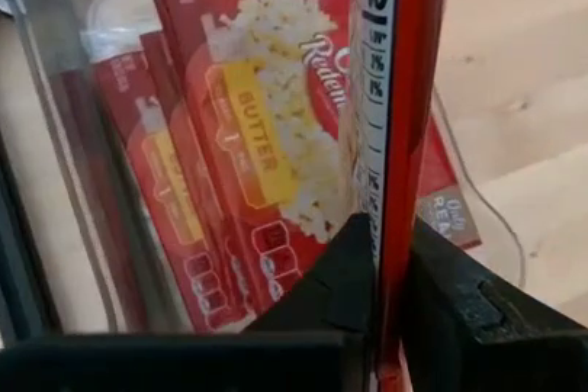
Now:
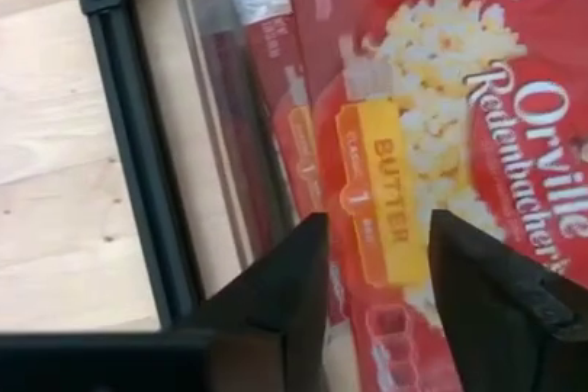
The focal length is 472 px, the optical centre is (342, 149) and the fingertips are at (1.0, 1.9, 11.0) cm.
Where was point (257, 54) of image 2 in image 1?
[107, 91]
